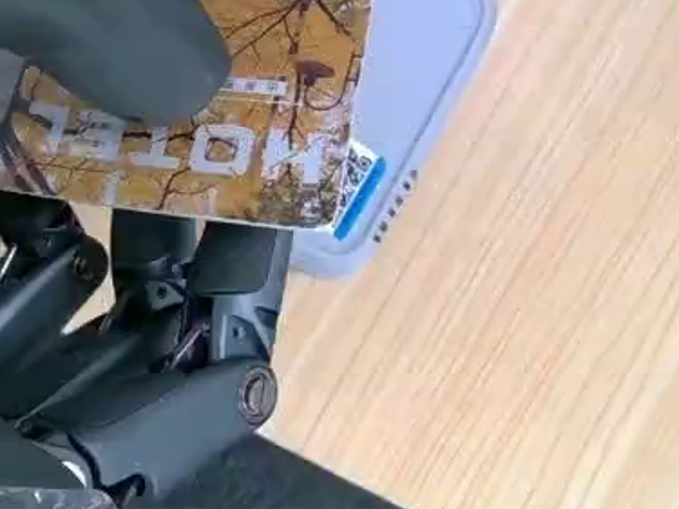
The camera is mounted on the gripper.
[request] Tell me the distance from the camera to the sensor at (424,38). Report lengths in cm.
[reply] 19.4 cm.
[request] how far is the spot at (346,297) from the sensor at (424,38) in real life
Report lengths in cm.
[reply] 7.7 cm.
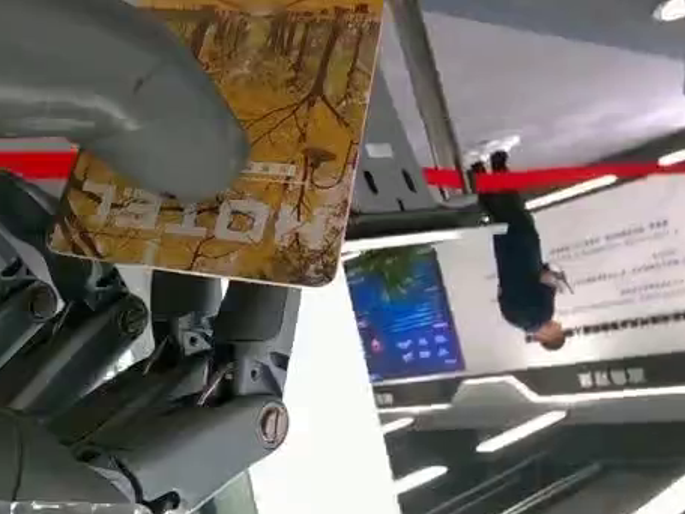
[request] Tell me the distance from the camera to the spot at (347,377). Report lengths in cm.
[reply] 374.5 cm.
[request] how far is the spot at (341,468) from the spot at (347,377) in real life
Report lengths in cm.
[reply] 50.0 cm.
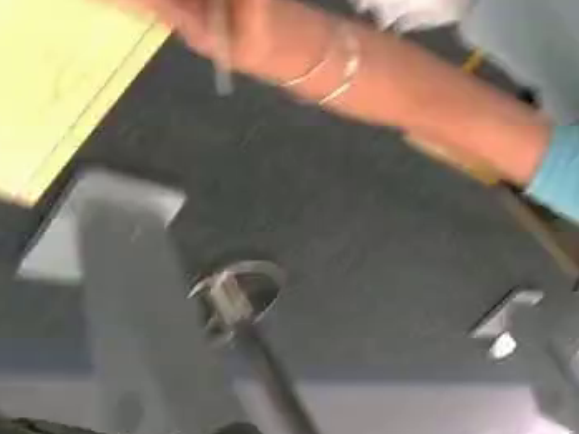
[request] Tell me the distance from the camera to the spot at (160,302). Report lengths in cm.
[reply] 149.1 cm.
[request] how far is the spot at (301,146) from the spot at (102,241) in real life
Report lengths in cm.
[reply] 55.9 cm.
